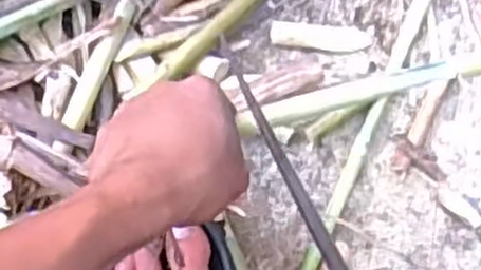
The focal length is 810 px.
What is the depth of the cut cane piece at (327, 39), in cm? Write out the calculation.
Edge pixels: (268, 34), (373, 42)
Physical span ≈ 7.5 cm
Apparent span = √((373 − 268)² + (42 − 34)²) = 105 px
Distance from the camera = focal length × physical span / apparent span = 810 × 7.5 / 105 = 57.9 cm
